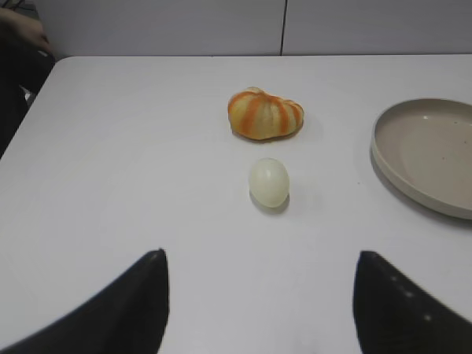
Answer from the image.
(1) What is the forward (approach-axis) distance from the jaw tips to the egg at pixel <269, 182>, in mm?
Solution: Roughly 300 mm
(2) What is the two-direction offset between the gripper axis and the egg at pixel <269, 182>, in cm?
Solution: 1.3 cm right, 8.2 cm down
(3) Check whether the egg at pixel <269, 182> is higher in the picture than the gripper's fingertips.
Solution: Yes
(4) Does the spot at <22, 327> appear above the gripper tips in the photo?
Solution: No
